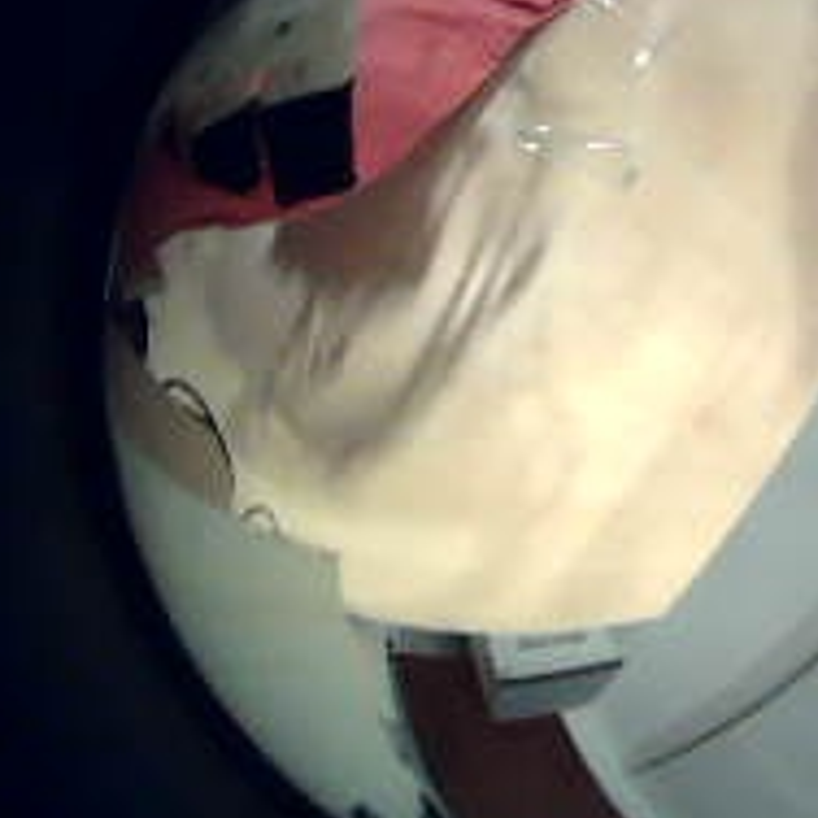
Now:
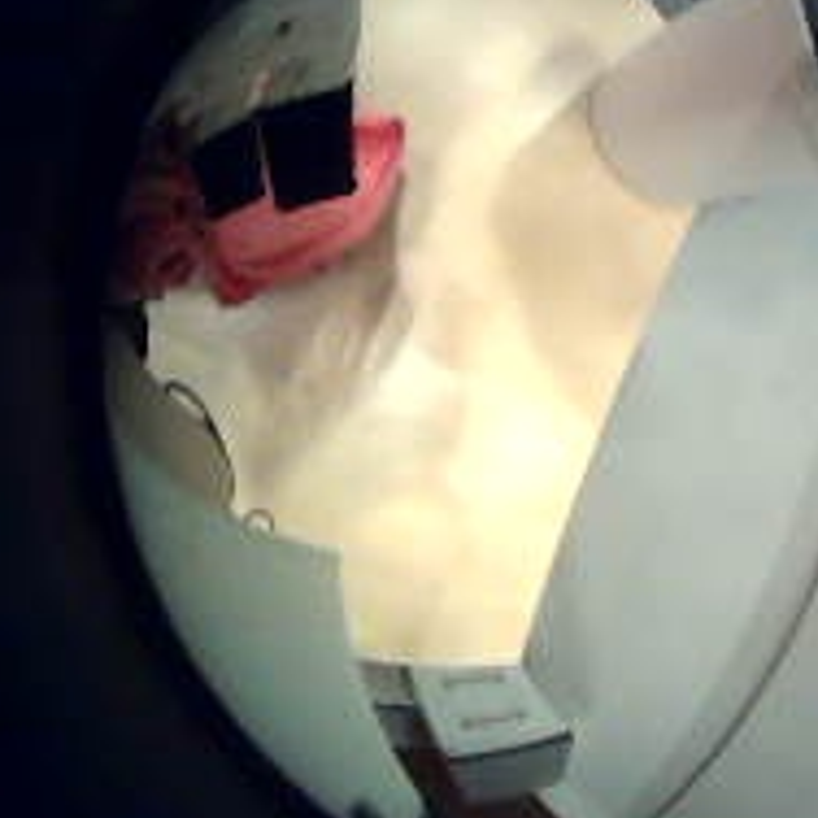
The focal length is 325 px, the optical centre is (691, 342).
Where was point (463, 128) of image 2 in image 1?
[765, 39]
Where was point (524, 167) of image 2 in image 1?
[817, 104]
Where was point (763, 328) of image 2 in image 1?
out of view
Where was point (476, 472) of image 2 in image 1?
[710, 436]
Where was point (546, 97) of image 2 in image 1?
out of view
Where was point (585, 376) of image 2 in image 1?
out of view
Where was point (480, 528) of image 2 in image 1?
[691, 491]
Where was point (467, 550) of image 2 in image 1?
[671, 513]
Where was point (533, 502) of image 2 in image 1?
[742, 465]
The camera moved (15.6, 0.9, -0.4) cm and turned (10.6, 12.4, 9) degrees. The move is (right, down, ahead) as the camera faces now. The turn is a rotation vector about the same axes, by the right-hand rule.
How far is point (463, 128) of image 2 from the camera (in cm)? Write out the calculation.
Same point in image 1: (765, 39)
Lens distortion: too large to triangulate
Depth by eye ≈ 18.7 cm
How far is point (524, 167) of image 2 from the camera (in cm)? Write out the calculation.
Same point in image 1: (817, 104)
Lens distortion: too large to triangulate
Depth by eye ≈ 23.0 cm
